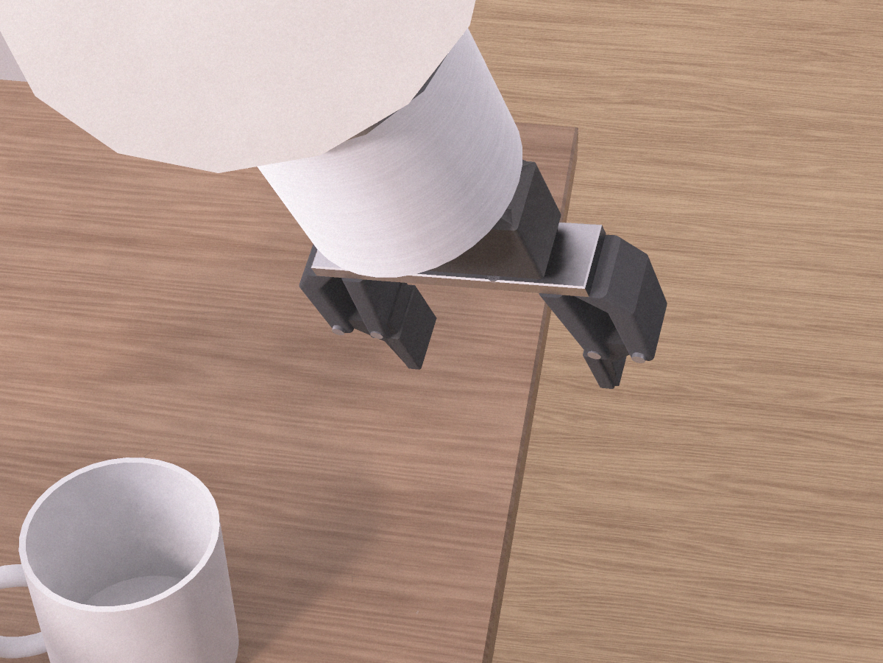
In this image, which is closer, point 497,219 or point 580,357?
point 497,219

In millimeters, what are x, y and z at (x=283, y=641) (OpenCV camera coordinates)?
(-76, 149, 836)

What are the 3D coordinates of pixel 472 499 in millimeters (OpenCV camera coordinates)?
(16, 87, 899)

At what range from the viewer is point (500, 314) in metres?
1.001

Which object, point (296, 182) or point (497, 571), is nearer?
point (296, 182)

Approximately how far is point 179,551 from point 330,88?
1.620 ft

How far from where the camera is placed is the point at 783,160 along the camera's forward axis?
8.211 feet

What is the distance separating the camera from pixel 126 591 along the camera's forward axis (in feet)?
2.805

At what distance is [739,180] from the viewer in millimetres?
2470

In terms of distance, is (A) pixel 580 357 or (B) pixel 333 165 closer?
(B) pixel 333 165

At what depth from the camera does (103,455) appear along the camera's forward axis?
926mm

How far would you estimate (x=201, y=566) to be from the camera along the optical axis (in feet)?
2.490

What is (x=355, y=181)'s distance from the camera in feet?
1.510

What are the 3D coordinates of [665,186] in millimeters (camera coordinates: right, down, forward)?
(318, -205, 2464)

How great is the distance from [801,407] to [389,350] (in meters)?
1.262

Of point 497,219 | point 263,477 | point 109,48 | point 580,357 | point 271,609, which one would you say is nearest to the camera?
point 109,48

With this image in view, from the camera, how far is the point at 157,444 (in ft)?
3.056

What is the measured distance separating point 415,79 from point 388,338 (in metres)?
0.216

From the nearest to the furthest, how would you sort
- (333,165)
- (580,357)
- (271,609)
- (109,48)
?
(109,48), (333,165), (271,609), (580,357)

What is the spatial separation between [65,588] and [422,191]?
16.99 inches

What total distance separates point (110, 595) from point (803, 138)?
1869mm

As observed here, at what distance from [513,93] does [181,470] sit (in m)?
1.894

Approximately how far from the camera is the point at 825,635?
189.7 centimetres
